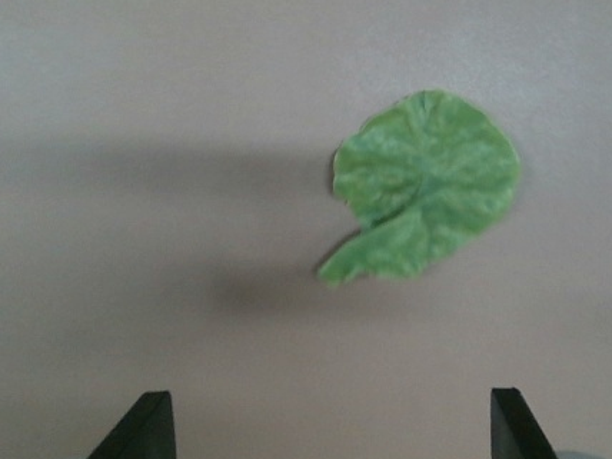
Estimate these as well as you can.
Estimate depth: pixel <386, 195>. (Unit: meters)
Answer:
approx. 0.354 meters
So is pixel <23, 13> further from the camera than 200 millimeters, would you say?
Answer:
yep
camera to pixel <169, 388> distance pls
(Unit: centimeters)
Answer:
approx. 39.2 centimeters
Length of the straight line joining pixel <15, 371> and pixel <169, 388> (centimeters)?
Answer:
approx. 10.6 centimeters
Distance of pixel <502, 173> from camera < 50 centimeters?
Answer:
yep
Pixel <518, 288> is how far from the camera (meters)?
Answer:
approx. 0.352 meters
